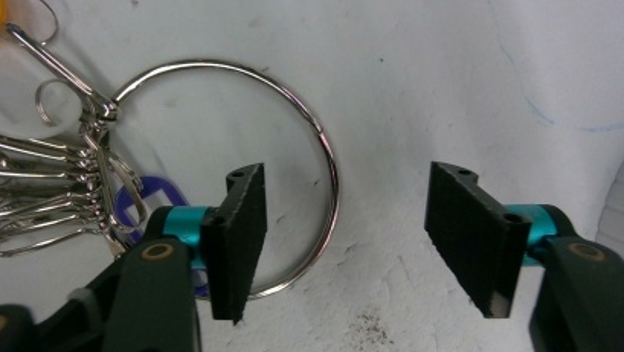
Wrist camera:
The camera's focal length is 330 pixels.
Of the spot at pixel [73, 35] and the spot at pixel [586, 195], which one is farther from the camera? Answer: spot at pixel [586, 195]
What's the camera's distance to the spot at pixel [467, 304]? Report lengths in m. Answer: 0.133
Note to self: check how much farther the spot at pixel [514, 37] is from the camera than the spot at pixel [595, 256]. Report lengths in m. Answer: 0.048
For this image, is the spot at pixel [286, 176] less than 0.2m away from the camera? Answer yes or no. Answer: Yes.
